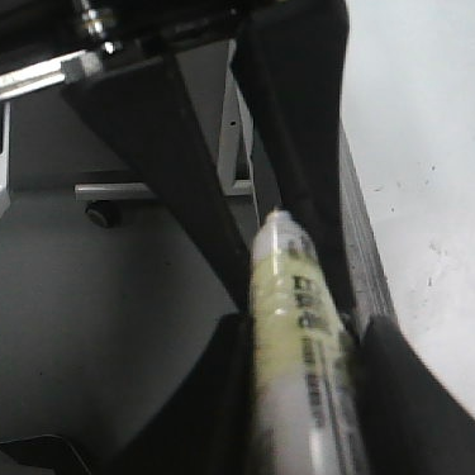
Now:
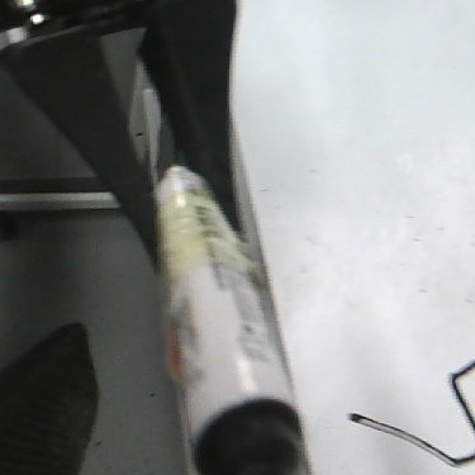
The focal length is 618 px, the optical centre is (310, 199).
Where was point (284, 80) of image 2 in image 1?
[394, 63]
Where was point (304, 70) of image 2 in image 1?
[417, 50]
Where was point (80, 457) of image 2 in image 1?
on the gripper
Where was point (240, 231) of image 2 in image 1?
moved
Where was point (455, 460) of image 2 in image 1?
out of view
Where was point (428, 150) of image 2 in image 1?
out of view
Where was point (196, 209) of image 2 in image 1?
moved
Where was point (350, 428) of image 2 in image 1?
out of view
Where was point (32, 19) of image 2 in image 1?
moved
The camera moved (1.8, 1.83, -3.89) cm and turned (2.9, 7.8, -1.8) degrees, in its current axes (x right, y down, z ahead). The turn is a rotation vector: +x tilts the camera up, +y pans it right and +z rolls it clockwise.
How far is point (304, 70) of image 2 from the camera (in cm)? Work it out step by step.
In image 1: (417, 50)
Lens distortion: small
Corrected for the turn = (417, 50) rotated by (-2.9, -7.8, 1.8) degrees = (335, 87)
Disparity in x = 335 - 304 = 31 px
Pixels from centre = 335 - 310 = 25 px
Depth = (focal length × move right - pixels from centre × move ahead) / disparity = (618 × 1.8 - 25 × (-3.89)) / 31 = (1112.4 - (-97.25)) / 31 = 1209.65 / 31 = 39.0 cm
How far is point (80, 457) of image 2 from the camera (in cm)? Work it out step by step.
In image 1: it moves with the camera, so can't triangulate
Depth ≈ 10.4 cm
